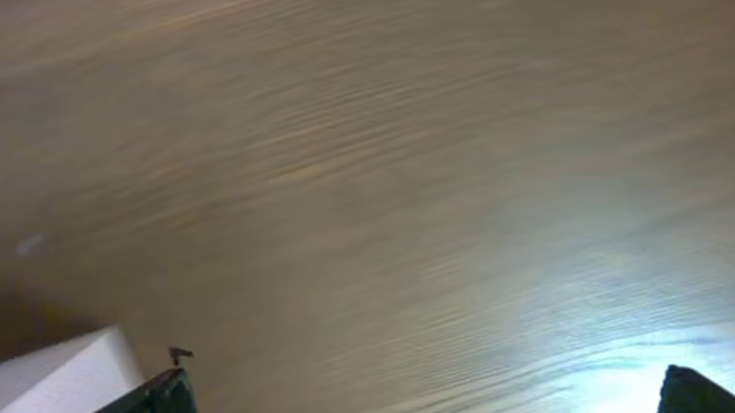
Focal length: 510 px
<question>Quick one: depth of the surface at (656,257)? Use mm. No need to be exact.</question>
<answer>296 mm</answer>
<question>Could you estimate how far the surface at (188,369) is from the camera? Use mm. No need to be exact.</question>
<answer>307 mm</answer>
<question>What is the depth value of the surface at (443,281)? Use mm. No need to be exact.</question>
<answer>299 mm</answer>
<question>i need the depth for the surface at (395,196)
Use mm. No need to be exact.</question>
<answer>292 mm</answer>
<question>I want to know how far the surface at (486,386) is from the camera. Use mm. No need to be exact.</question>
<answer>307 mm</answer>
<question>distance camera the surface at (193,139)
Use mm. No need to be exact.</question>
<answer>289 mm</answer>
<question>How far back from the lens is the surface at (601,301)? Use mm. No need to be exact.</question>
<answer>300 mm</answer>
